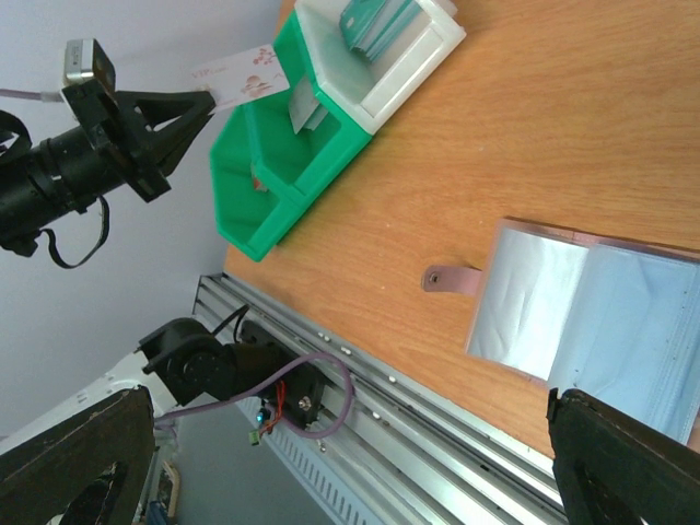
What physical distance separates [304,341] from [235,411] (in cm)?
18.5

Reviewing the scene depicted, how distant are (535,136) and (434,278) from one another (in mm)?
126

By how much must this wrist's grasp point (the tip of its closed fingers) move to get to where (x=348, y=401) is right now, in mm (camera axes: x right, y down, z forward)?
(1, 107, 329)

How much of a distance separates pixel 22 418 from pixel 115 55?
57.6cm

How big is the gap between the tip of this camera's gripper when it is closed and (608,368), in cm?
21.1

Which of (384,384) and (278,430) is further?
(278,430)

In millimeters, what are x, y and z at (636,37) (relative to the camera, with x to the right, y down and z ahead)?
(181, -139, 266)

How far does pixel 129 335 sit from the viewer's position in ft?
2.403

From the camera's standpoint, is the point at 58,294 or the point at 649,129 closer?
the point at 649,129

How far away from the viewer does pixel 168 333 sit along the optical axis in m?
0.453

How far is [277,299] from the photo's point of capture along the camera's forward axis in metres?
0.566

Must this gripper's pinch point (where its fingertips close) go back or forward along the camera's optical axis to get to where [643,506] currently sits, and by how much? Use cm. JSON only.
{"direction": "back", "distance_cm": 3.1}

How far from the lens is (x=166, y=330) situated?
18.01 inches

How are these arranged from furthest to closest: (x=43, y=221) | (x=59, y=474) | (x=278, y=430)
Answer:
(x=278, y=430), (x=43, y=221), (x=59, y=474)

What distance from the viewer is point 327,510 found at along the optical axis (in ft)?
1.393

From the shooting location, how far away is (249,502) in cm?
53.9

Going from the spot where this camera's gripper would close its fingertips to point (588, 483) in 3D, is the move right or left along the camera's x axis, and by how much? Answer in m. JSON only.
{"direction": "right", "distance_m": 0.045}

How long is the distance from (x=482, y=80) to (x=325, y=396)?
339 millimetres

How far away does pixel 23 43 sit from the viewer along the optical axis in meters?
0.564

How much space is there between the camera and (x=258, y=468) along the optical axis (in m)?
0.534

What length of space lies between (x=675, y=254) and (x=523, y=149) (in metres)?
0.125

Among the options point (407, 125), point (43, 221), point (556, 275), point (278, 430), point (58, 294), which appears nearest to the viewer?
point (556, 275)

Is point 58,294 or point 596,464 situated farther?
point 58,294

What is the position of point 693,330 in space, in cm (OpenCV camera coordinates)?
(17.7, 3.6, 21.6)

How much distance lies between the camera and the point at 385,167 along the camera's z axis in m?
0.433

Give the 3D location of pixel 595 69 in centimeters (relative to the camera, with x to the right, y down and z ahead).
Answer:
(16.5, -12.6, 28.3)

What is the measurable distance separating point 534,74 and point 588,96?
50 millimetres
